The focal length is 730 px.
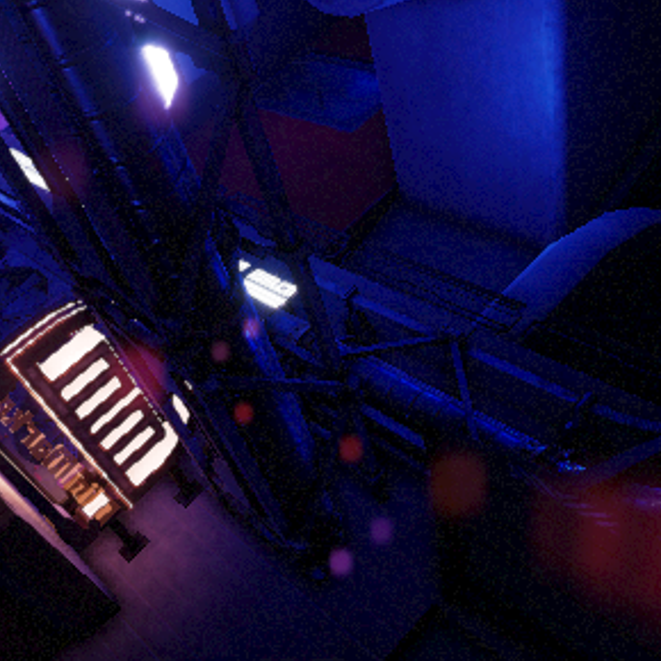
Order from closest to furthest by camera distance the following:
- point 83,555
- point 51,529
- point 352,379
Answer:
1. point 352,379
2. point 51,529
3. point 83,555

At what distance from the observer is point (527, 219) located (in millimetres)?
26305

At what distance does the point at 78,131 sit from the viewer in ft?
25.8

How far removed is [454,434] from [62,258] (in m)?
5.39

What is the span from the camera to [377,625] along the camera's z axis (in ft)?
37.6

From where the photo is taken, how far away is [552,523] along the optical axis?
8353mm

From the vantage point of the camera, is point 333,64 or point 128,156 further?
point 333,64

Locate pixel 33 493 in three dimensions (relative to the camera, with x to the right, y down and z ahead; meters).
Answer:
(-4.87, 2.68, 11.34)

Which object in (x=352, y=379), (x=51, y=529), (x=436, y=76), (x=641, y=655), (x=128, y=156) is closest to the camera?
(x=128, y=156)

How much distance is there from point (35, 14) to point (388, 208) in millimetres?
25181

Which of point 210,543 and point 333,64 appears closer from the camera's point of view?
point 210,543

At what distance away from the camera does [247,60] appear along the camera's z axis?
24.0ft

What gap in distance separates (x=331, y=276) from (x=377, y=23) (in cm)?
1124

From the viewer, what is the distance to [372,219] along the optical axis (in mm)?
30436

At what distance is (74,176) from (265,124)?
103 feet

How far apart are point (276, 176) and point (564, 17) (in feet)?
51.0

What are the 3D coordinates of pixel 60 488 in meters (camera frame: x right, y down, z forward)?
(-5.45, 3.21, 14.02)

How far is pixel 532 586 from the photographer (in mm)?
9972

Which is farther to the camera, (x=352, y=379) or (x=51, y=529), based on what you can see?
(x=51, y=529)

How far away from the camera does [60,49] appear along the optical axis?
6.43m

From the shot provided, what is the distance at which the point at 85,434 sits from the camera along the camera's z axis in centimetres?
1167

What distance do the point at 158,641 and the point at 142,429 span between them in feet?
12.4

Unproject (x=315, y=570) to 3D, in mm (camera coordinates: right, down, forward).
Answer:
(-281, 4151, 12029)
